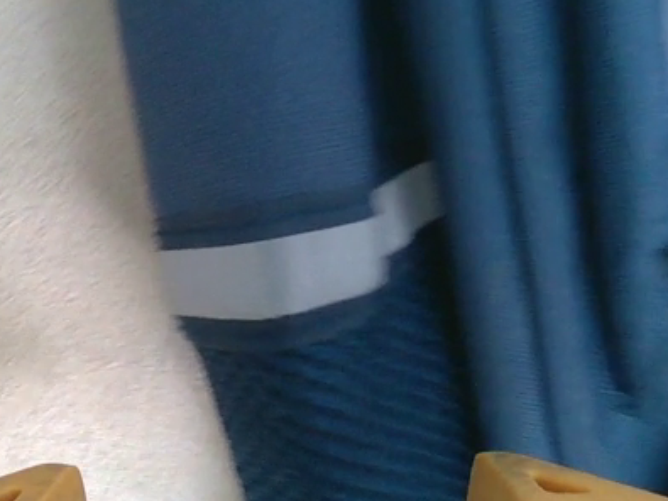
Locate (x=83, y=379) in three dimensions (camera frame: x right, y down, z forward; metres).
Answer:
(-0.045, 0.023, 0.115)

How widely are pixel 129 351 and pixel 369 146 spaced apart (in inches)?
2.34

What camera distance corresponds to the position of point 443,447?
0.380ft

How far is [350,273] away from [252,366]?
0.02 metres

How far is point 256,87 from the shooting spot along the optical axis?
85 mm

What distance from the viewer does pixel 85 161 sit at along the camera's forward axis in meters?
0.11

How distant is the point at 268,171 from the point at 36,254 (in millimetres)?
49

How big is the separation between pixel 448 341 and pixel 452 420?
14 millimetres

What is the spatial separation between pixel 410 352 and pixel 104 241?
2.24 inches

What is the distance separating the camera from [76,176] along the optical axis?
0.366 feet

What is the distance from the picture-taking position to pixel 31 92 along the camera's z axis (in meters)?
0.11

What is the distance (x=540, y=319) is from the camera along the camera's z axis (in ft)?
0.39

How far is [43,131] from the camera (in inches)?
4.25

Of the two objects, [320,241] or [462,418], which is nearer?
[320,241]

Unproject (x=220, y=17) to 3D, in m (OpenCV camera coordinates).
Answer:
(-0.015, -0.030, 0.083)

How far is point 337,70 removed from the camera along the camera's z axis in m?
0.09

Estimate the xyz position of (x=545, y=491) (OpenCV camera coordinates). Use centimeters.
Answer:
(2.5, 2.8, 8.0)

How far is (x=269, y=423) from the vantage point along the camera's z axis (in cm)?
10.3

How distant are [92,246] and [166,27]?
4.6 centimetres
